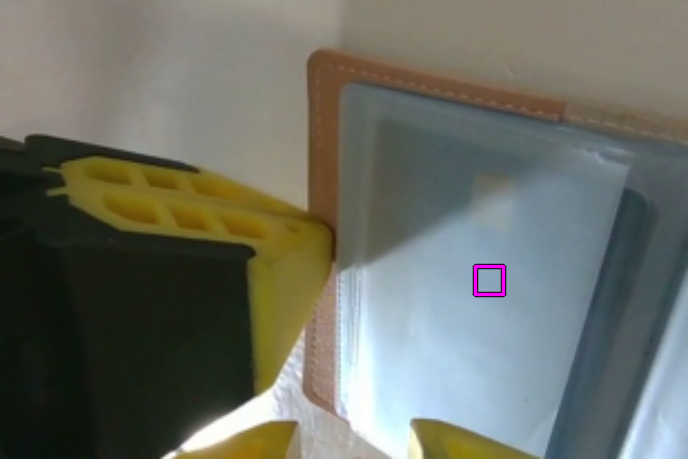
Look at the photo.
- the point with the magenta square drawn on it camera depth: 0.121 meters
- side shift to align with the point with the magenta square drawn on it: 0.027 meters to the right
